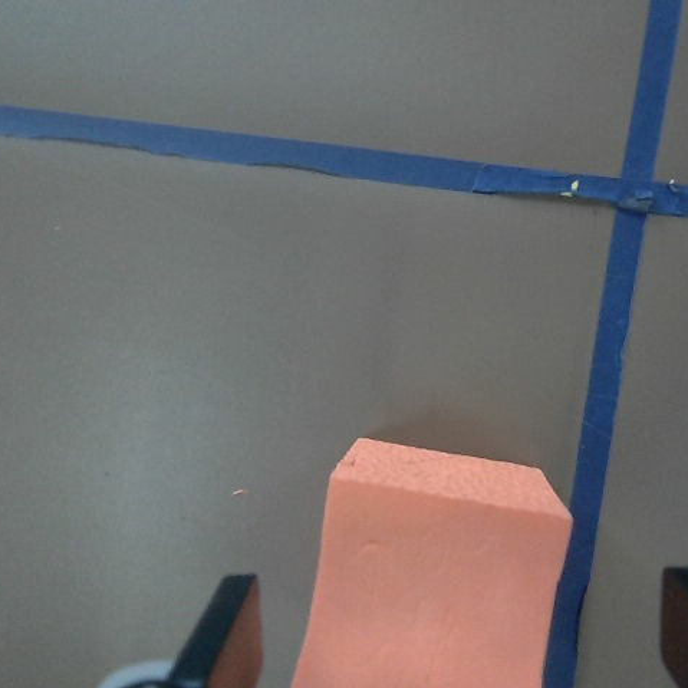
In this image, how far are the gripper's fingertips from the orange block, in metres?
0.014 m
